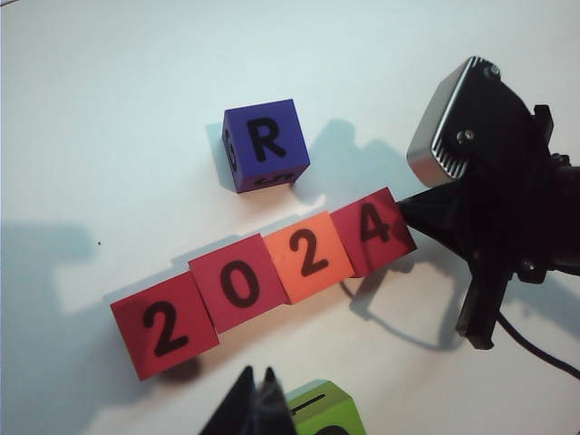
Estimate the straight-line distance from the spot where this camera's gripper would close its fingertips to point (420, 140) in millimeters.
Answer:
159

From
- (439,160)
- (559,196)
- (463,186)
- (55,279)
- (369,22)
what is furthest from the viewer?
(369,22)

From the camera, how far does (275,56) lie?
35.5 cm

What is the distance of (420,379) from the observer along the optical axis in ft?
1.11

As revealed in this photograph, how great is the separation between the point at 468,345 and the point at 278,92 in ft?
0.89

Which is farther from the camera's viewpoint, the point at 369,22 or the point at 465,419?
the point at 369,22

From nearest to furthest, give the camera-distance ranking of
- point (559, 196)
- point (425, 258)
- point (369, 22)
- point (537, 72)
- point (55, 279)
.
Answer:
point (559, 196), point (55, 279), point (425, 258), point (369, 22), point (537, 72)

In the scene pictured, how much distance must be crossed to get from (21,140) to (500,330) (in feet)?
1.36

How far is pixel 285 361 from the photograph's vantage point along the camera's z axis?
1.038 ft

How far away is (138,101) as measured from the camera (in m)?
0.32

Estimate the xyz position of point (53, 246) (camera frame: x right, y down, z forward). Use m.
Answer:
(-0.172, 0.020, 0.292)

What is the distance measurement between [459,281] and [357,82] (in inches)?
7.81

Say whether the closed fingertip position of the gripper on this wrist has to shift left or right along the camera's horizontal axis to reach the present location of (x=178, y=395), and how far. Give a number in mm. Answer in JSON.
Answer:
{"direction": "left", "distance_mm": 76}

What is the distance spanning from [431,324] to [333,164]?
0.16 metres

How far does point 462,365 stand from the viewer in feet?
1.15

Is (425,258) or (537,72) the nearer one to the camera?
(425,258)

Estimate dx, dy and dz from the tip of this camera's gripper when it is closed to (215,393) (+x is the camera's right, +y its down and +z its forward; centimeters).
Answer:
(-5.1, 9.0, 20.7)

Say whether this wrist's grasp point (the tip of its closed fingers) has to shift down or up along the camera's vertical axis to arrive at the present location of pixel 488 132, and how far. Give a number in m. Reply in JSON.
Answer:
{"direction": "up", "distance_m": 0.080}

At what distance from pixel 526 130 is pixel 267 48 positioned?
0.22 meters

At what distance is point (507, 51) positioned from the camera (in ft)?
1.35

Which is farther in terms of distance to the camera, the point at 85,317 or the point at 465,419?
the point at 465,419

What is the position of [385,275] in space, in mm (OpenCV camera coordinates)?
(74, 48, 346)

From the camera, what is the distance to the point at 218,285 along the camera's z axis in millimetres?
265

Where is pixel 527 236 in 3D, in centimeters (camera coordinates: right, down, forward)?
(12.8, 1.0, 23.0)

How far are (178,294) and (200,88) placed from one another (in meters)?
0.17

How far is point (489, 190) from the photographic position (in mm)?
234

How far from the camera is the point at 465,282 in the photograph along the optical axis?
0.36m
